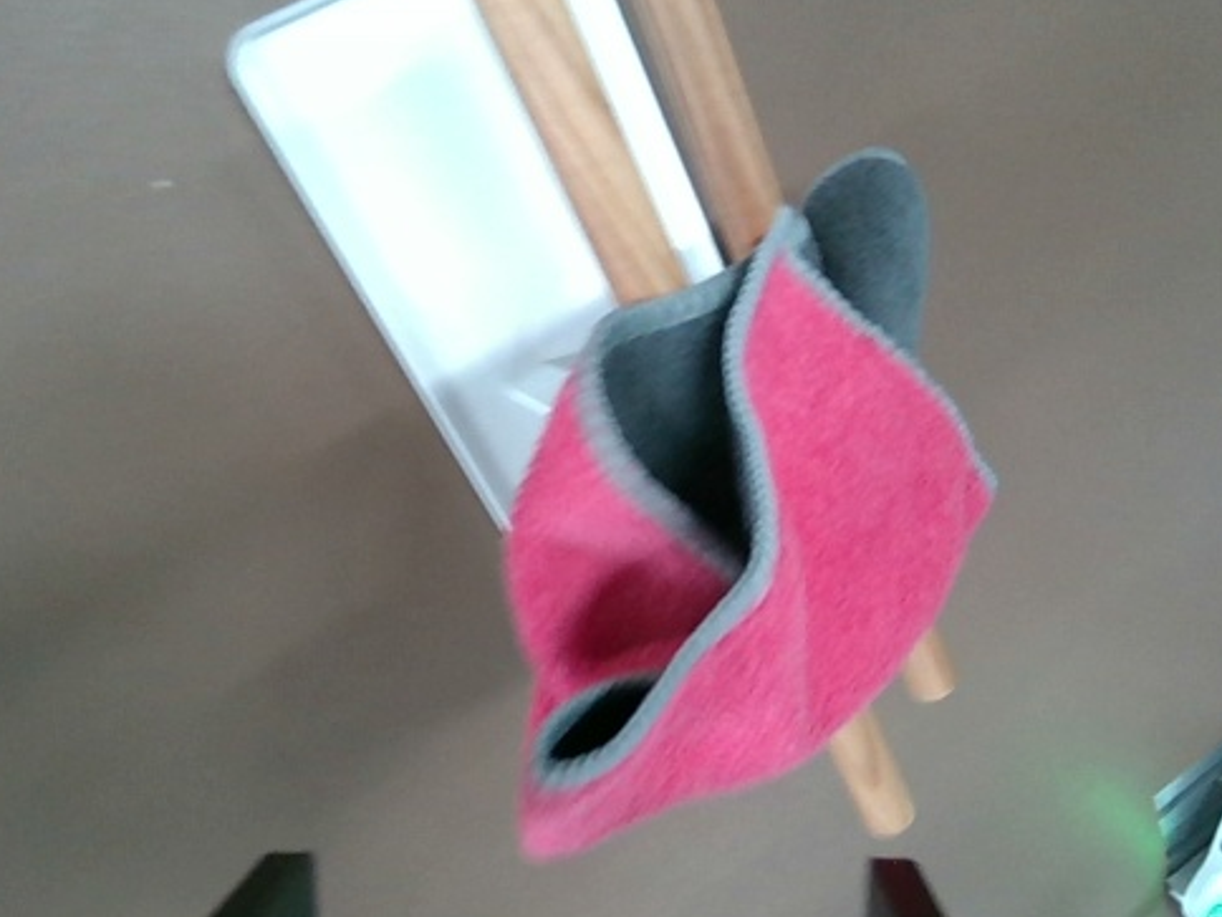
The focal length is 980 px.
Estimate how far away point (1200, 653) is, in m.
0.521
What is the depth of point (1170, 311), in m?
0.433
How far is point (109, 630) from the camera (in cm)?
27.8
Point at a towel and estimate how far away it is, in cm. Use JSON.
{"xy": [756, 493], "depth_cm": 15.7}
